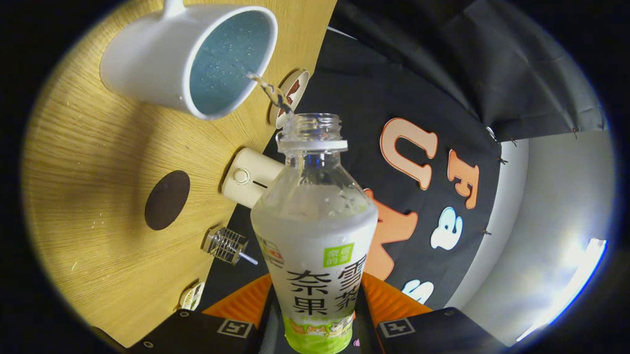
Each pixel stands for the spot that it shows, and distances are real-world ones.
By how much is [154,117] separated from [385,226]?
0.73 meters

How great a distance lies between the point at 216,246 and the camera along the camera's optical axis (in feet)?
1.39

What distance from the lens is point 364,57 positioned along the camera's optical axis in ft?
2.64

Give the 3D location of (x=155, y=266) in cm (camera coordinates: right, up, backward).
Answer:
(-25.2, -15.5, -21.6)

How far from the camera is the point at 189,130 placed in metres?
0.22

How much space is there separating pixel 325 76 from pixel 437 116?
59.1 cm

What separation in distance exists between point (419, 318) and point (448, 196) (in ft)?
3.11

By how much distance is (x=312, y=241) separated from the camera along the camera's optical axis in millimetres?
73

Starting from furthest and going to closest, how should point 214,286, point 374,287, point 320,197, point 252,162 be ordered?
point 214,286 > point 252,162 > point 374,287 > point 320,197

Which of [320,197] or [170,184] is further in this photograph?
[170,184]

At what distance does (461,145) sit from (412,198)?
52.0 centimetres

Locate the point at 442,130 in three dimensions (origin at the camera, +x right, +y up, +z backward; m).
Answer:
(0.631, 0.276, -0.854)

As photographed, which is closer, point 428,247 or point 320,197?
point 320,197

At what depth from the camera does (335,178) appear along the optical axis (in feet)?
0.29

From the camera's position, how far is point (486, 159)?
961 millimetres

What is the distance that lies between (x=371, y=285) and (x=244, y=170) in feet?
1.10

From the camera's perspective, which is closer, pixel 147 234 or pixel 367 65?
pixel 147 234

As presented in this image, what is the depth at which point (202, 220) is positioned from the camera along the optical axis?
0.38 metres

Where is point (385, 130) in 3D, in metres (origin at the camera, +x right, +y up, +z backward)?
(0.280, 0.215, -0.771)

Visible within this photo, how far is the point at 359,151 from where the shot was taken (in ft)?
2.40

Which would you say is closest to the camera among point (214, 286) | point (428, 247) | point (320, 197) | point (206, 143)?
point (320, 197)

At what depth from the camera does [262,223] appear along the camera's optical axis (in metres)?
0.08

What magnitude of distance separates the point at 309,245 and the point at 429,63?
43.28 inches
